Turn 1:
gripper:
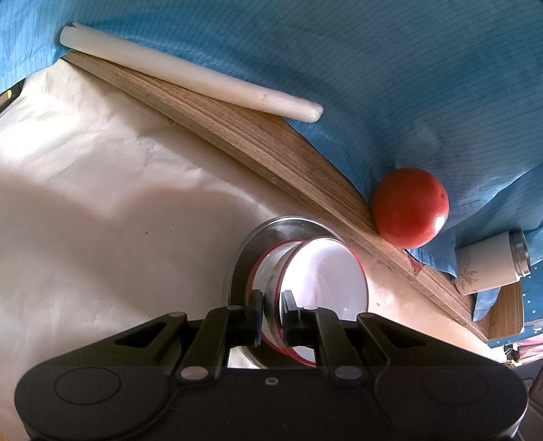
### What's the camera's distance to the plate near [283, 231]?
~0.194 m

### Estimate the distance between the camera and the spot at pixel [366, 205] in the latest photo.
~0.228 m

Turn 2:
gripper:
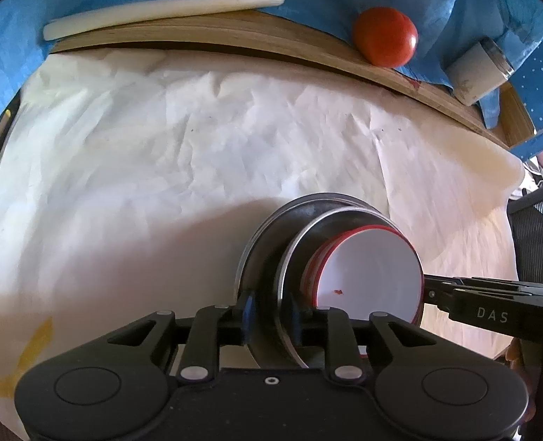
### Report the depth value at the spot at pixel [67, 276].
~0.153 m

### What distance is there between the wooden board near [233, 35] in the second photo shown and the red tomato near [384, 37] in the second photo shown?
~0.142 m

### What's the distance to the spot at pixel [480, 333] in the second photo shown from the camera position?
~0.259 m

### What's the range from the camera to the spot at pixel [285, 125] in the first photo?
~0.214 m

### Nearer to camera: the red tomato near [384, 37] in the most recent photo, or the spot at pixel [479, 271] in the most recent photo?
The red tomato near [384, 37] in the most recent photo

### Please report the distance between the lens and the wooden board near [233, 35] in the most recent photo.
~0.191 m

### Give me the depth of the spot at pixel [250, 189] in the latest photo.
~0.223 m

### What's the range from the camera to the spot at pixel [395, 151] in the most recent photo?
~0.293 m

